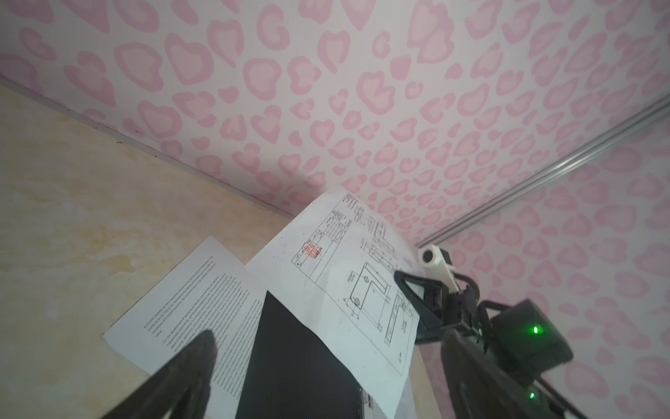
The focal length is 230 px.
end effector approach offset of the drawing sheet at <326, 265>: 16.5 cm
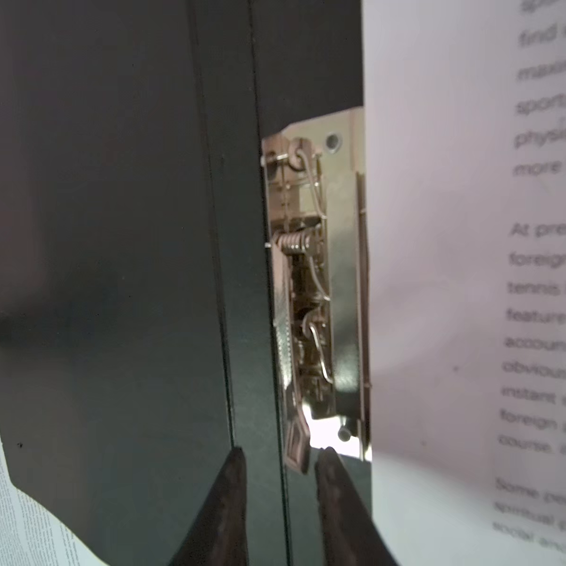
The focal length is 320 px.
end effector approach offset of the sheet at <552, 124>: 1.2 cm
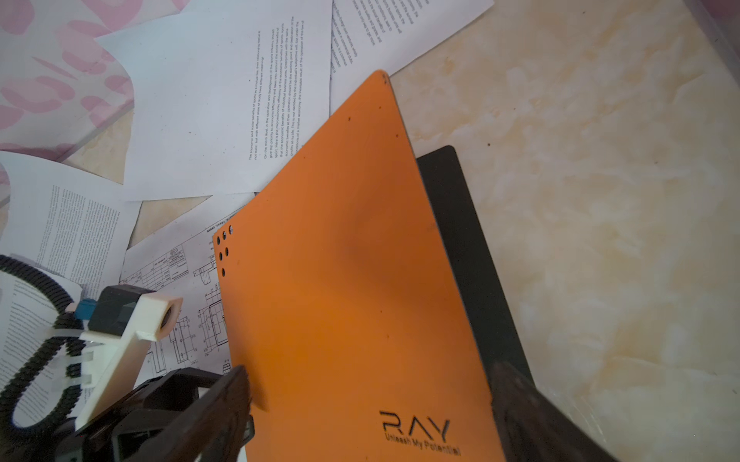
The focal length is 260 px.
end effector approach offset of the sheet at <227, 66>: 29.6 cm
